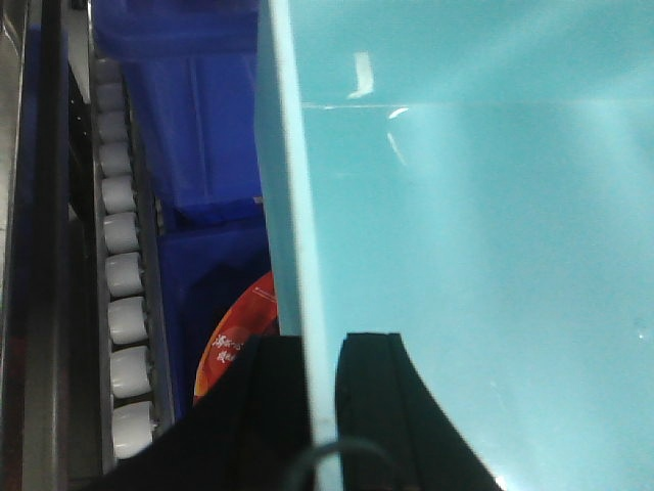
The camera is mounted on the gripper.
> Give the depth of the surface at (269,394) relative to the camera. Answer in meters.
0.090
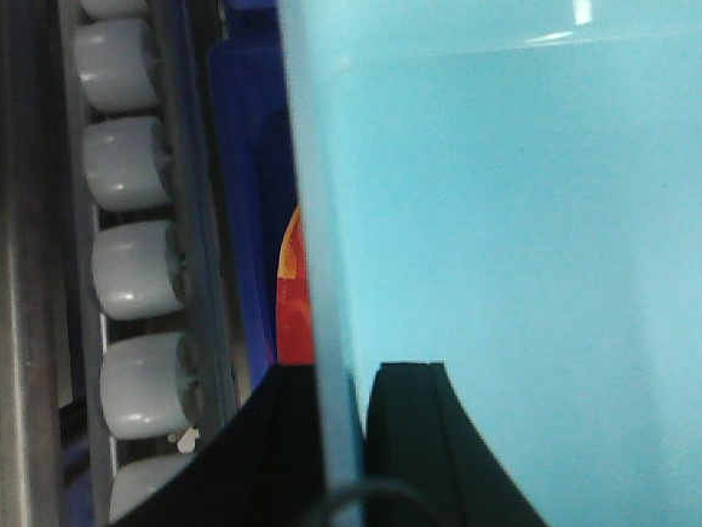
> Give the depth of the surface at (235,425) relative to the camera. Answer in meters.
0.090
